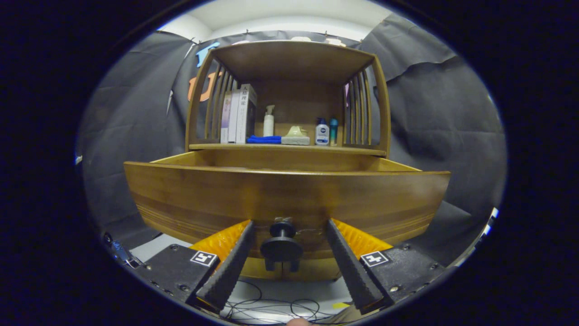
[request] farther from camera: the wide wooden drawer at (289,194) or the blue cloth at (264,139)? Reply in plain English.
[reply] Depth comparison of the wide wooden drawer at (289,194) and the blue cloth at (264,139): the farther is the blue cloth.
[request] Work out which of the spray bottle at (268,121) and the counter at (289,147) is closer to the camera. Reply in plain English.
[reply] From the camera's viewpoint, the closer of the spray bottle at (268,121) and the counter at (289,147) is the counter.
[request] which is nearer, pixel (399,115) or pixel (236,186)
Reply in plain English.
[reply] Between pixel (399,115) and pixel (236,186), the lens is nearest to pixel (236,186).
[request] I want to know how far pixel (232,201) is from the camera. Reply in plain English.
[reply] The camera sees pixel (232,201) at a depth of 133 mm.
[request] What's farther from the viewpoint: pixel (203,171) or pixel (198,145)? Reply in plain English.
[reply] Of pixel (203,171) and pixel (198,145), the one with the larger depth is pixel (198,145).
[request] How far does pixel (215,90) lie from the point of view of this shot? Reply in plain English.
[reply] The photo places pixel (215,90) at a depth of 428 mm.
